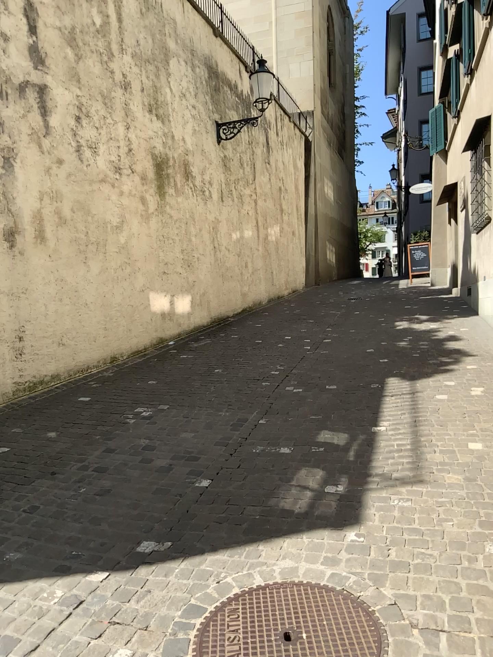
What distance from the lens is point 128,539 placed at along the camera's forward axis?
2.88 meters

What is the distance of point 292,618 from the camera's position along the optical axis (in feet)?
7.18

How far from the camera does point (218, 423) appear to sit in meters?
4.71

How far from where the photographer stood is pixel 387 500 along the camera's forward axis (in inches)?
121

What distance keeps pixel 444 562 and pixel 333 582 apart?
1.68 ft

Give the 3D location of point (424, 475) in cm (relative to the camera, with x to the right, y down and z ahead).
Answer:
(107, 90, 335)

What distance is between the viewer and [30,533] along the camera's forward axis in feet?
9.69

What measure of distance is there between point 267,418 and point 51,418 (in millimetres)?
1970

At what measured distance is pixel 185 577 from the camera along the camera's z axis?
2.51 m

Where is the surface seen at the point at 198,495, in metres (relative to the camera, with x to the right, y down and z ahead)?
(-0.31, 1.04, 3.37)

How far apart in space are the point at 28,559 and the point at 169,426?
2046 millimetres

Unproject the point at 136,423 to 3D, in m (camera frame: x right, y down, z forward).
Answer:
(-0.97, 0.85, 4.79)

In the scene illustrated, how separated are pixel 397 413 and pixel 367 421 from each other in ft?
0.95

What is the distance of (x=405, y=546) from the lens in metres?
2.60

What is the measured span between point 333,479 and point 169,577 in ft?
4.19

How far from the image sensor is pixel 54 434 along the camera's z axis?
179 inches

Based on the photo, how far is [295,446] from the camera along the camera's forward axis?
13.3 feet

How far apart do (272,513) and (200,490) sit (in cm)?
57
